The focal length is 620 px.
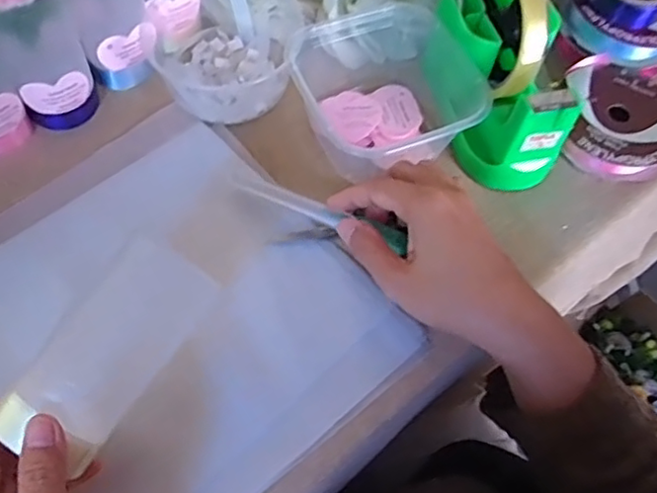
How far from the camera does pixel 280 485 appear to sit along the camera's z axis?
1.120 feet

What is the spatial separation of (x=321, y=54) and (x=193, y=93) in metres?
0.104

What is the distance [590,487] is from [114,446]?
274 millimetres

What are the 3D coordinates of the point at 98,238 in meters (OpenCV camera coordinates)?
(-0.156, -0.005, 0.410)

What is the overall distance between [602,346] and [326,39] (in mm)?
606

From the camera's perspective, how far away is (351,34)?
0.475 m

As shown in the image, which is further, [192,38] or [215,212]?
[192,38]

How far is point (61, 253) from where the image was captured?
15.85 inches

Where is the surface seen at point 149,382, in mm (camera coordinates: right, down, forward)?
(-101, 76, 340)

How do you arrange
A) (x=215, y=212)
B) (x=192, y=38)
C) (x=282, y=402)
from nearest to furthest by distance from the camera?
(x=282, y=402), (x=215, y=212), (x=192, y=38)

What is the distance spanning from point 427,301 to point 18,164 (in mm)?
302

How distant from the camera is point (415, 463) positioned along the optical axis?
0.477m

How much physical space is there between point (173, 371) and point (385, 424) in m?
0.129

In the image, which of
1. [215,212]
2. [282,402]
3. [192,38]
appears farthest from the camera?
[192,38]

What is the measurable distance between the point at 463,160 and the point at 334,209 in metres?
0.114

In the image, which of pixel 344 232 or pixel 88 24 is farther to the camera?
pixel 88 24

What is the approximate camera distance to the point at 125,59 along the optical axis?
0.452 m

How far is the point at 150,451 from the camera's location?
335 mm

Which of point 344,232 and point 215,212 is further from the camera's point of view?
point 215,212

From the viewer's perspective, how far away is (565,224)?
17.15 inches

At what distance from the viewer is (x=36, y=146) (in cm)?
43.8

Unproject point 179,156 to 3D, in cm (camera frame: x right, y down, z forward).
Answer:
(-10.9, -6.5, 44.3)

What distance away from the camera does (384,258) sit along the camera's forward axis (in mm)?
360
